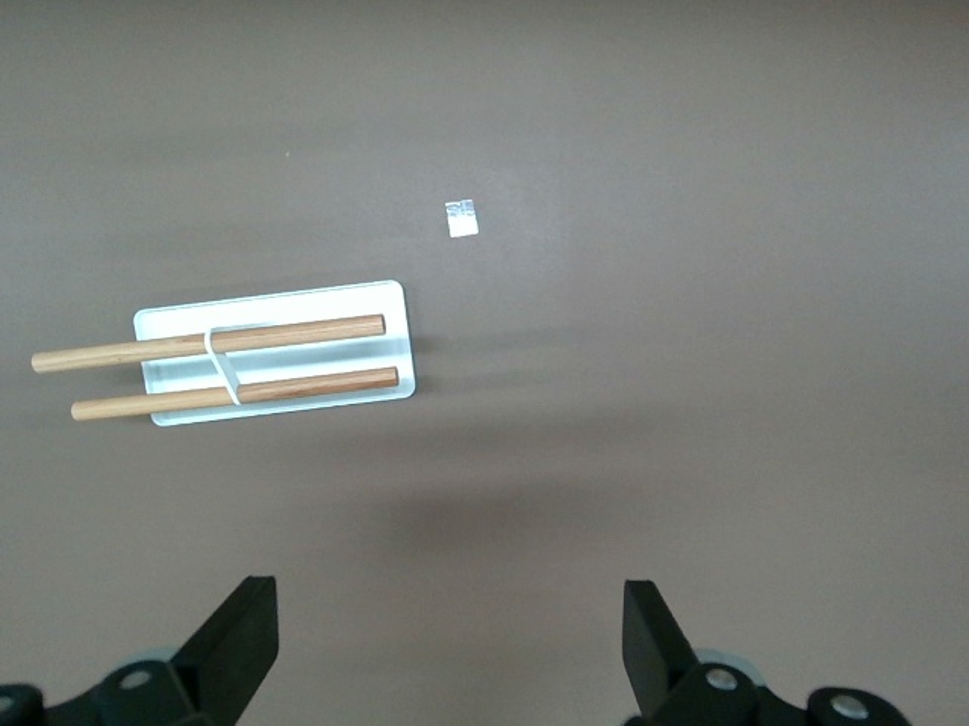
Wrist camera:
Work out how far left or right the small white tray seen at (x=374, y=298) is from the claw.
left 9.3 cm
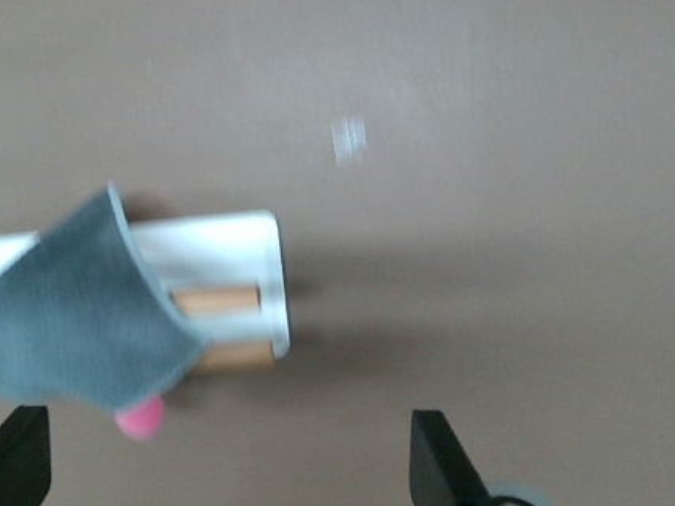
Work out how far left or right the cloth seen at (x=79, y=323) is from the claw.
left 9.6 cm
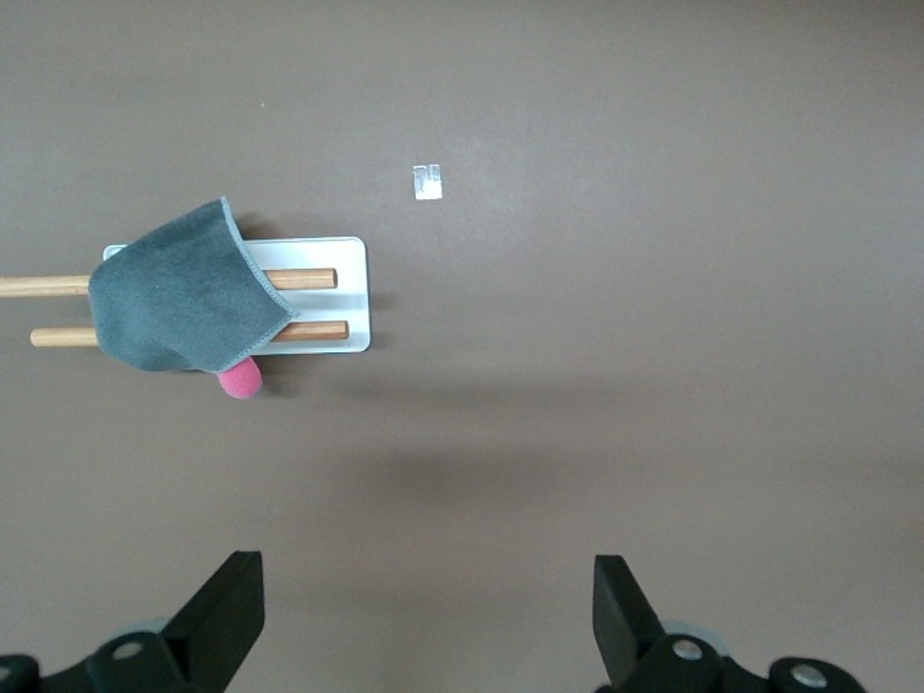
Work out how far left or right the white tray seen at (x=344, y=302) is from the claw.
left 10.5 cm
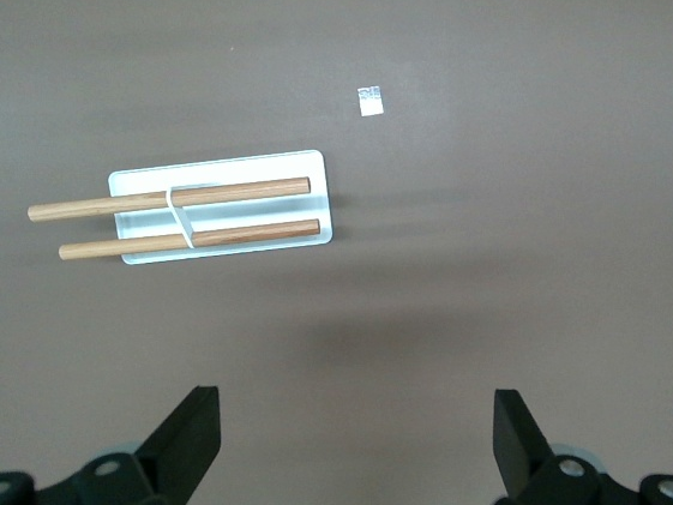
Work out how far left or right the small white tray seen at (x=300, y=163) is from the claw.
left 8.8 cm
